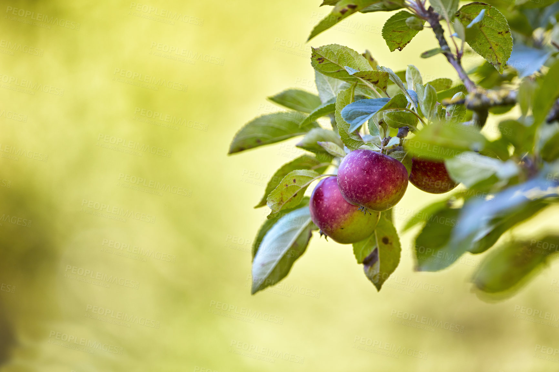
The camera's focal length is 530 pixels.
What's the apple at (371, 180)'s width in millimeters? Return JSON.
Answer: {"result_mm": 61}
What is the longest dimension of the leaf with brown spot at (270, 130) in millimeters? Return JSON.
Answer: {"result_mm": 94}
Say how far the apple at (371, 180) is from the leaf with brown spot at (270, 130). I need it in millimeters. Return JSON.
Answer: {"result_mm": 168}
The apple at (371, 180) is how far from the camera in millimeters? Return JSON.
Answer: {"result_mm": 441}
